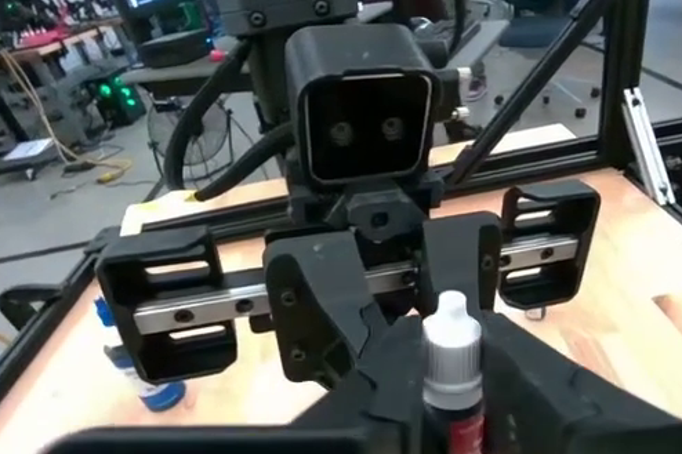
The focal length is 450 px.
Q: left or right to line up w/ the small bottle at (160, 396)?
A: left
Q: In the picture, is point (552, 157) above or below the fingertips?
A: Point (552, 157) appears above the fingertips in the picture.
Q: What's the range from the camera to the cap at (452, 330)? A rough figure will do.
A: The camera is 10 cm from the cap at (452, 330).
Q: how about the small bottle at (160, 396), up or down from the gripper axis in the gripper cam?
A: Down from the camera's view.
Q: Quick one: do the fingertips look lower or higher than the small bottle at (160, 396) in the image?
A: The fingertips are higher in the image.
